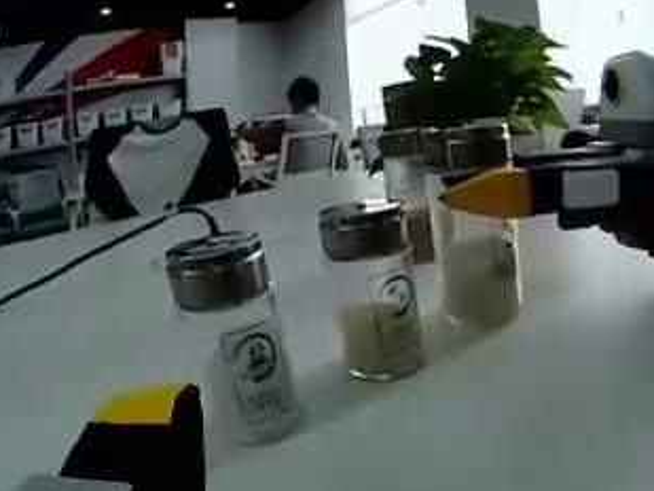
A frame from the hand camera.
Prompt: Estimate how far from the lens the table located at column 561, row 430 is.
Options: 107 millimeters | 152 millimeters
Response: 152 millimeters

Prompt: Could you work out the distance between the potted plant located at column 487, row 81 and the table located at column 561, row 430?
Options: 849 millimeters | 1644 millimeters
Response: 849 millimeters

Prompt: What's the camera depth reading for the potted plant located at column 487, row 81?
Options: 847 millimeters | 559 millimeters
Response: 847 millimeters

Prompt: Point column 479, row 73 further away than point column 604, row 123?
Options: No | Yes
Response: Yes

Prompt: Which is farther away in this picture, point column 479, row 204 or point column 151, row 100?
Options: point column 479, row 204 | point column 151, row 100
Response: point column 151, row 100

